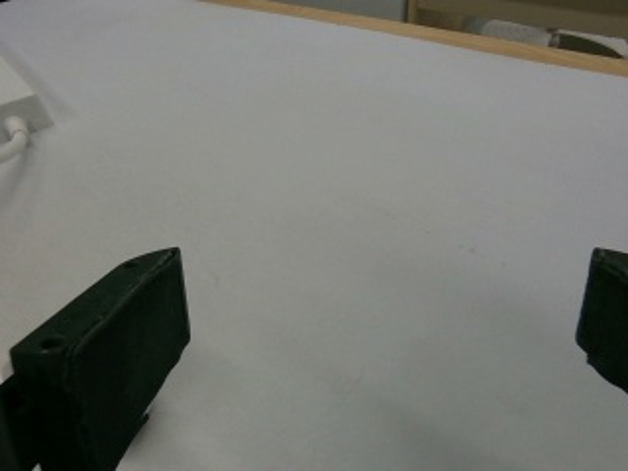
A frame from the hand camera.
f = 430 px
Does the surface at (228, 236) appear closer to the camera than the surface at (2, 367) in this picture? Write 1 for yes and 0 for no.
0

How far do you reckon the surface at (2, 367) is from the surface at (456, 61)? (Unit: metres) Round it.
0.35 m

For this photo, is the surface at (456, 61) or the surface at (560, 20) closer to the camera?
the surface at (456, 61)

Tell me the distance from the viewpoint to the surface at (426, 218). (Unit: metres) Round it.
0.21 m

